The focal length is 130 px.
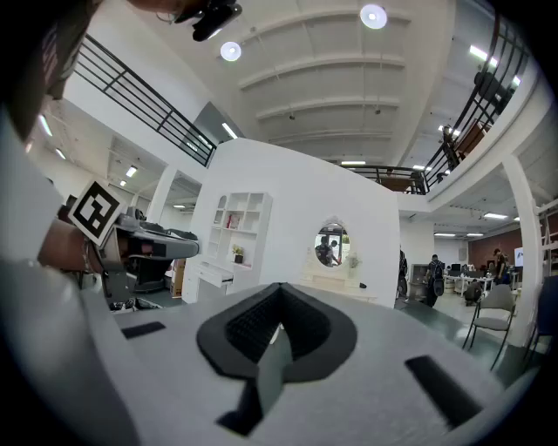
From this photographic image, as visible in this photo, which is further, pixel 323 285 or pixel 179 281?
pixel 179 281

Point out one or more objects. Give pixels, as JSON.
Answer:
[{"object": "mirror", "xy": [330, 244]}]

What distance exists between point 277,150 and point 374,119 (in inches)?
177.90

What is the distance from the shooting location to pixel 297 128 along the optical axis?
4.99 meters

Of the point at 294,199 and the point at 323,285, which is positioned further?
the point at 294,199

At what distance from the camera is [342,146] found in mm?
5149

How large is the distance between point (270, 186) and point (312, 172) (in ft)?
2.45

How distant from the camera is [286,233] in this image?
190.5 centimetres

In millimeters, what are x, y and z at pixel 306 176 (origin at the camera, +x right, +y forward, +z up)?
(414, 2045, 704)

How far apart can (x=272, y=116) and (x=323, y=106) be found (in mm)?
2045

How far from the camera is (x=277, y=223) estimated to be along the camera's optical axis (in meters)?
2.00

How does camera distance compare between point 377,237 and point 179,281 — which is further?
point 179,281

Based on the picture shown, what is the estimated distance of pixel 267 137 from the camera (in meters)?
5.64

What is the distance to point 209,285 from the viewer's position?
1.60 metres

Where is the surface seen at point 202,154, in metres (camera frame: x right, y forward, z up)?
(-2.247, 3.211, 1.873)

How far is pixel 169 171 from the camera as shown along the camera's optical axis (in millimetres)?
2269

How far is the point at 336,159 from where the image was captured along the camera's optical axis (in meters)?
5.60

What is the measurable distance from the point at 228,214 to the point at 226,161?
1623 mm
